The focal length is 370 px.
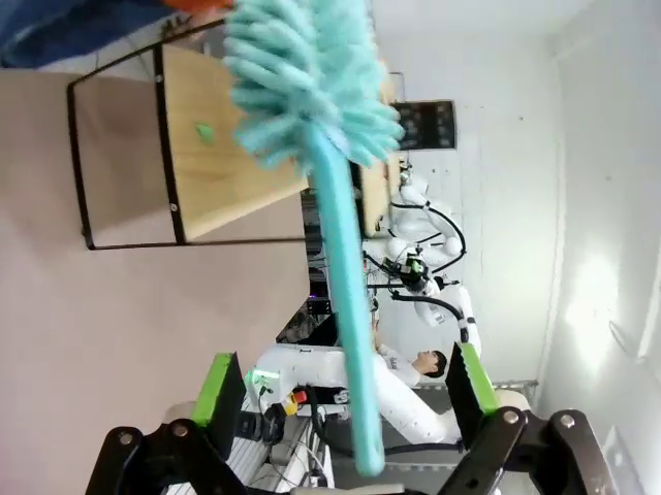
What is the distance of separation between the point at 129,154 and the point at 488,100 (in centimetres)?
363.7

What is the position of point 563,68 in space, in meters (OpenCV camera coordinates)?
(2.127, -1.849, 2.732)

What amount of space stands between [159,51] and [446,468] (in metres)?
3.916

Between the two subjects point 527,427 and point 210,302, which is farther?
point 210,302

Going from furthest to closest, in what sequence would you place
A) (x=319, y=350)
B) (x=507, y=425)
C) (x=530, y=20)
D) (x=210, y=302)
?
(x=530, y=20) → (x=319, y=350) → (x=210, y=302) → (x=507, y=425)

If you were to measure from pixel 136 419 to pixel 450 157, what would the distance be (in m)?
3.675

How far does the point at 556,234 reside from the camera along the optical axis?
3452mm

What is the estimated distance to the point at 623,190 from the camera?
203.8 centimetres

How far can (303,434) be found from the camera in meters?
1.298

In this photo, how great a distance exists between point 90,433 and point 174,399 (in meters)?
0.179

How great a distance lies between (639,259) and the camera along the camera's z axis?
73.27 inches

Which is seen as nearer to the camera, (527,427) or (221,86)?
(527,427)

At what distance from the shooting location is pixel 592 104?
2.310 m

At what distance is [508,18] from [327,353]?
3167mm

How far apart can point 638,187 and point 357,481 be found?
11.048ft

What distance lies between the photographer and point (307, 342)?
2.767 m

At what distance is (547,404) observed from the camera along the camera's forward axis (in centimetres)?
362.0

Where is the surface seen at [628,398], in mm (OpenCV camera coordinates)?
(1963, 908, 1863)

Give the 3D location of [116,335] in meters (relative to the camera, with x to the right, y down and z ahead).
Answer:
(-0.288, 0.093, 0.421)

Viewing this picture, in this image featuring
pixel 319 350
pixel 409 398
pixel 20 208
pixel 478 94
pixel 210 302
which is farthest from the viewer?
pixel 478 94

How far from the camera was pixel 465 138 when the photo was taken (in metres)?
3.462

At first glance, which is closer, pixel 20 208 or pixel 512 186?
pixel 20 208

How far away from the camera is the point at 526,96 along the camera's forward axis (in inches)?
122.70
